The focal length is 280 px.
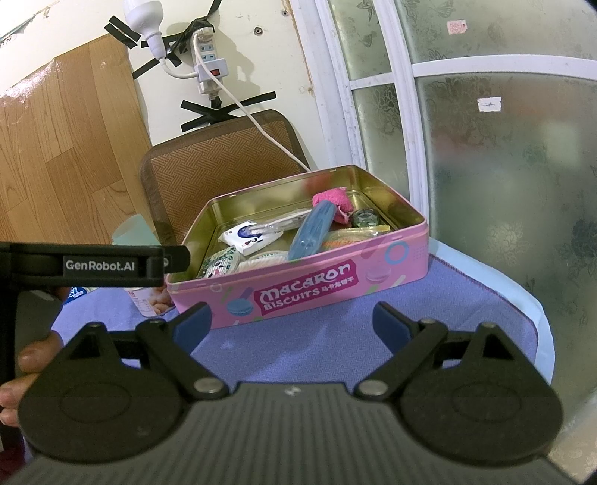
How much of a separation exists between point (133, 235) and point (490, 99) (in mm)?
556

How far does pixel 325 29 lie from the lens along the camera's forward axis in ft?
1.367

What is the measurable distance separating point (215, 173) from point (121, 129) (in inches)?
8.53

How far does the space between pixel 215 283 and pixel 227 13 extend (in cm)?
54.1

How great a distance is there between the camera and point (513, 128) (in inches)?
8.89

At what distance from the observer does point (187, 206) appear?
0.498 meters

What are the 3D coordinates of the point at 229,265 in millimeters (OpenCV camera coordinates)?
(-72, 25, 293)

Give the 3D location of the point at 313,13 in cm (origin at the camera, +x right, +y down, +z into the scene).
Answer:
(3.5, -45.4, 41.4)

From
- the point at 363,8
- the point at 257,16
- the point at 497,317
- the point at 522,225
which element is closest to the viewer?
the point at 497,317

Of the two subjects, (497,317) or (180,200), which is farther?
(180,200)

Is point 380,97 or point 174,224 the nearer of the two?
point 380,97

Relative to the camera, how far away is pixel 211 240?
0.399 metres

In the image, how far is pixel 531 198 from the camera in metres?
0.236

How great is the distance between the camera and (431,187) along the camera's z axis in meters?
0.347

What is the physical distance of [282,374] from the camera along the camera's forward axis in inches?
8.22

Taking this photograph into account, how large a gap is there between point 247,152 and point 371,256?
385 mm

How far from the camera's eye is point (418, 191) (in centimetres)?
34.8

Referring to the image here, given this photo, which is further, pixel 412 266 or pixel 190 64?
pixel 190 64

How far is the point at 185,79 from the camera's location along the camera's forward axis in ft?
1.458

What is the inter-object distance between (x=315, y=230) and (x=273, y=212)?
209 millimetres

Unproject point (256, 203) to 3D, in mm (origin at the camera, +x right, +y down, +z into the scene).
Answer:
(-68, -66, 466)

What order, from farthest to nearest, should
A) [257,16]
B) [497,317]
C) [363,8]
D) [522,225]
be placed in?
[257,16] → [363,8] → [522,225] → [497,317]

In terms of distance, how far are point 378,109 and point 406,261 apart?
0.348m
